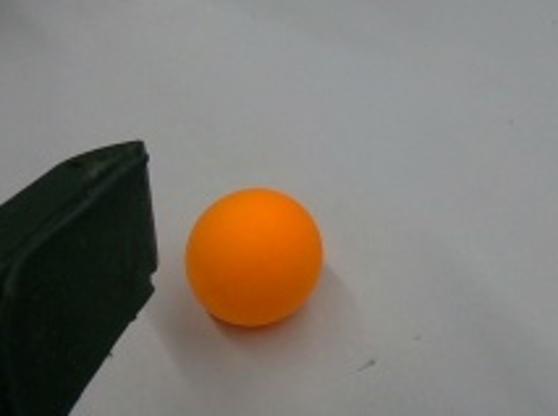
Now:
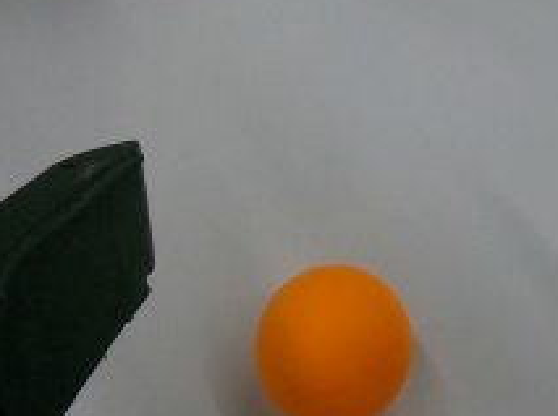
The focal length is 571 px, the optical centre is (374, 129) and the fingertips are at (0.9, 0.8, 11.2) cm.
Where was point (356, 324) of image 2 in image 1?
[274, 226]
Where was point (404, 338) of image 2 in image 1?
[317, 246]
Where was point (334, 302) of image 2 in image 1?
[255, 210]
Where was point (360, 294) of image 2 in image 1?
[280, 209]
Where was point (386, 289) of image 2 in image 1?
[302, 208]
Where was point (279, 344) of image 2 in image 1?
[207, 245]
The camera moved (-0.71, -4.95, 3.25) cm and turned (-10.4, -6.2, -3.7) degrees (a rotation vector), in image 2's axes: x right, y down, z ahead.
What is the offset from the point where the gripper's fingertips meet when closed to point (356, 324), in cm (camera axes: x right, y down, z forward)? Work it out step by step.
Match in image 1: (274, 226)
Lens distortion: small
Without the rotation = (274, 226) rotated by (10.4, 6.2, 3.7) degrees = (335, 116)
Parallax in y = 116 − 324 = -208 px
Pixels from centre = 116 − 129 = -13 px
Depth = (focal length × move down − pixels from centre × move ahead) / parallax = (571 × (-4.95) − (-13) × 3.25) / (-208) = (-2826.45 − (-42.25)) / (-208) = -2784.2 / (-208) = 13.4 cm
Right of the camera = (x − centre x) × depth / focal length = (356 − 374) × 13.4 / 571 = -0.4 cm
Down from the camera = (y − centre y) × depth / focal length = (324 − 129) × 13.4 / 571 = 4.6 cm
Offset = (right, down, depth) − fingertips = (-0.4, 4.6, 13.4) − (0.9, 0.8, 11.2) = (-1.3, 3.8, 2.2) cm
Between the fingers? no
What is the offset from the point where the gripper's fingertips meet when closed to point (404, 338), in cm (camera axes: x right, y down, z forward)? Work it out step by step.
Match in image 1: (317, 246)
Lens distortion: small
Without the rotation = (317, 246) rotated by (10.4, 6.2, 3.7) degrees = (376, 139)
Parallax in y = 139 − 338 = -199 px
Pixels from centre = 139 − 129 = 10 px
Depth = (focal length × move down − pixels from centre × move ahead) / parallax = (571 × (-4.95) − 10 × 3.25) / (-199) = (-2826.45 − 32.5) / (-199) = -2858.95 / (-199) = 14.4 cm
Right of the camera = (x − centre x) × depth / focal length = (404 − 374) × 14.4 / 571 = 0.8 cm
Down from the camera = (y − centre y) × depth / focal length = (338 − 129) × 14.4 / 571 = 5.3 cm
Offset = (right, down, depth) − fingertips = (0.8, 5.3, 14.4) − (0.9, 0.8, 11.2) = (-0.1, 4.5, 3.2) cm
Between the fingers? no
